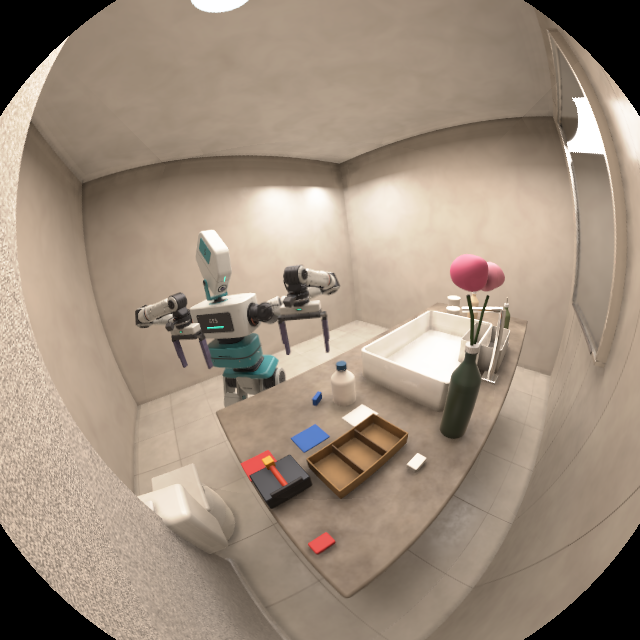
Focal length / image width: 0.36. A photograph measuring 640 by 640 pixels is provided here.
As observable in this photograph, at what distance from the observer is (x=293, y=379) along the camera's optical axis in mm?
991

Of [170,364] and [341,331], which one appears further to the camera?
[341,331]

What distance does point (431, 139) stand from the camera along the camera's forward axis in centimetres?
189.0

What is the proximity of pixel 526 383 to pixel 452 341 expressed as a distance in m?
1.619

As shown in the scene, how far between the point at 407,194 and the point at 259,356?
8.738 ft

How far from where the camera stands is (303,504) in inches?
16.97

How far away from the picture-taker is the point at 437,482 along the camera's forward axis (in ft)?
1.382

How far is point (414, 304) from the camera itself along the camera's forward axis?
9.748ft

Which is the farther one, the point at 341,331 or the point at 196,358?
the point at 341,331

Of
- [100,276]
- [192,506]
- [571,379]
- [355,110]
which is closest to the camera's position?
[192,506]

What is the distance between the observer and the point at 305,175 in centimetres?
286.2

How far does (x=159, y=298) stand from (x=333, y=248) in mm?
2551

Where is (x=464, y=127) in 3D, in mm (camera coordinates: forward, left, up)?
(1510, -1591, 2120)

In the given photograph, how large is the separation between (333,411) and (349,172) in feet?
11.609

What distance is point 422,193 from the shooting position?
2314mm

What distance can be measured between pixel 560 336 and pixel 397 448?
244.6cm

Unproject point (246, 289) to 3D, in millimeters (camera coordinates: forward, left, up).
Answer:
(2748, 921, 382)

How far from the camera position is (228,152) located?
208.0 centimetres

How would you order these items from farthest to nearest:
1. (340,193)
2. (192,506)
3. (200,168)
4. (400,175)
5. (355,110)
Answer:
(340,193), (400,175), (200,168), (355,110), (192,506)

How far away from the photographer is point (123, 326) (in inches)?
74.37

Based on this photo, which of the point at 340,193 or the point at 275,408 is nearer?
the point at 275,408

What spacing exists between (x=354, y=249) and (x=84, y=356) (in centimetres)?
377.1

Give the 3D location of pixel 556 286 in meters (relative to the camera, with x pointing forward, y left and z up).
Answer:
(1.371, -2.339, 0.331)
